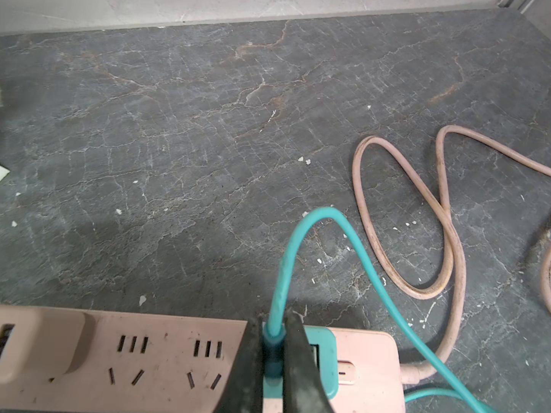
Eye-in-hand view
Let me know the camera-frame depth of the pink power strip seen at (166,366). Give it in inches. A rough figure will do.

From the lens, the pink power strip seen at (166,366) is about 6 in away.

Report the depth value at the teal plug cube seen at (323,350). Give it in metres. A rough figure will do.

The z-distance from the camera to the teal plug cube seen at (323,350) is 0.12 m.

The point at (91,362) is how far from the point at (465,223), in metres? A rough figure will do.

The 3D distance between the point at (465,223) and the point at (91,362) comes to 0.30 m.

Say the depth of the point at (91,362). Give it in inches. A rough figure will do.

The estimated depth of the point at (91,362) from the camera is 6 in.

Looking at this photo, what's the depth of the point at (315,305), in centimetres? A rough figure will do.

Relative to the camera, the point at (315,305) sits at a depth of 20 cm.

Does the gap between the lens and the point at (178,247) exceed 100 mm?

yes

